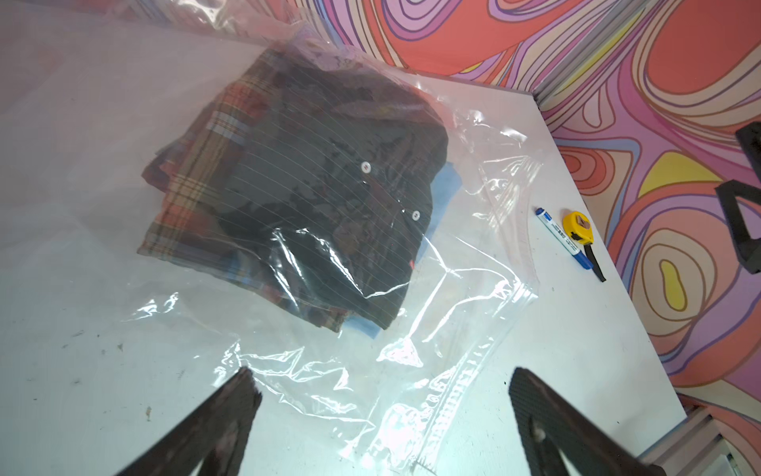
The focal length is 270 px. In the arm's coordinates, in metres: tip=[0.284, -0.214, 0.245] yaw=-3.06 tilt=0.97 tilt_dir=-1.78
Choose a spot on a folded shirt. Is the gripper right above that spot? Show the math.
Folded shirt: at (329, 197)
Going straight down, the gripper lands at: (301, 374)
Error right in the image ≈ -0.004 m
Error up in the image ≈ 0.147 m
Image right, in the arm's axes = (cos(yaw), sin(yaw)) = (cos(-3.06), sin(-3.06)) = (-0.997, -0.082)
Image up, in the arm's axes = (-sin(yaw), cos(yaw)) = (0.082, -0.997)
Move = error right × image right + error up × image up = -0.004 × (-0.997, -0.082) + 0.147 × (0.082, -0.997) = (0.016, -0.146) m
New position = tip + move = (0.284, -0.214) + (0.016, -0.146) = (0.300, -0.360) m
Length of the move = √(0.016² + (-0.146)²) = 0.147 m
Lined up (within 0.02 m)? 0.147 ≥ 0.02, so no
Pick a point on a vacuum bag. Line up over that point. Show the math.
Vacuum bag: at (432, 313)
Going straight down, the gripper lands at: (301, 374)
Error right in the image ≈ 0.168 m
Error up in the image ≈ 0.070 m
Image right, in the arm's axes = (cos(yaw), sin(yaw)) = (cos(-3.06), sin(-3.06)) = (-0.997, -0.082)
Image up, in the arm's axes = (-sin(yaw), cos(yaw)) = (0.082, -0.997)
Move = error right × image right + error up × image up = 0.168 × (-0.997, -0.082) + 0.070 × (0.082, -0.997) = (-0.162, -0.084) m
New position = tip + move = (0.284, -0.214) + (-0.162, -0.084) = (0.122, -0.298) m
Length of the move = √((-0.162)² + (-0.084)²) = 0.182 m
Lined up before the move (within 0.02 m)? 0.182 ≥ 0.02, so no
